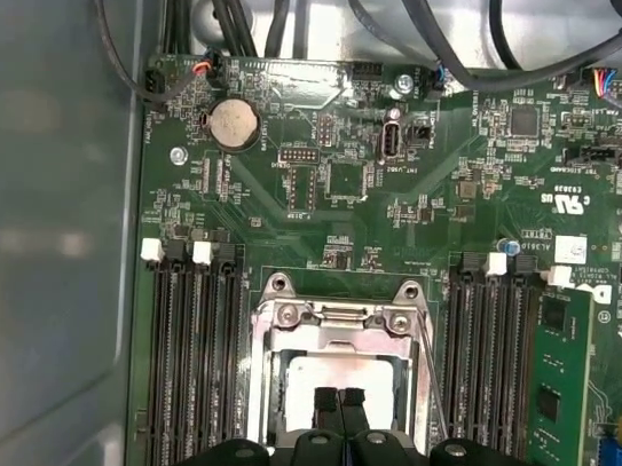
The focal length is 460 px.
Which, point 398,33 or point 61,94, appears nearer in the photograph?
point 61,94

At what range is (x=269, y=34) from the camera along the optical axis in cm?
20.7

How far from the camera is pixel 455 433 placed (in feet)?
0.62

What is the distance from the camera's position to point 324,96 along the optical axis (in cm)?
19.3

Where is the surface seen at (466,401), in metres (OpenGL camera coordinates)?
(0.065, -0.071, -0.189)

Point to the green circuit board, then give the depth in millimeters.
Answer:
(340, 205), 193 millimeters

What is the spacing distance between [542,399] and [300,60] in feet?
0.55

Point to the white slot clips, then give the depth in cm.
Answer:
(148, 252), 17.7 cm

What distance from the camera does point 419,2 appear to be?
14.0 centimetres

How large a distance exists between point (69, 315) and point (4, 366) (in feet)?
0.10

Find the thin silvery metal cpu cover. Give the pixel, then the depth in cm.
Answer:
(337, 321), 18.6 cm

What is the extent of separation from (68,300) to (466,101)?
0.561ft

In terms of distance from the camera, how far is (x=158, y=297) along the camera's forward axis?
0.19 meters

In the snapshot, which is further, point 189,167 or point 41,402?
point 189,167

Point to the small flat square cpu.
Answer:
[300,385]

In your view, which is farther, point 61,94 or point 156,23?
point 156,23

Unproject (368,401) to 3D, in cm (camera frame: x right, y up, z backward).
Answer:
(2.3, -6.8, -18.3)

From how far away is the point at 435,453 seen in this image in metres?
0.11

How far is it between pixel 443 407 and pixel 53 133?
0.580ft

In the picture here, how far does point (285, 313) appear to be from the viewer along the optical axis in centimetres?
18.8

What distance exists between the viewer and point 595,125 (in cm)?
18.9
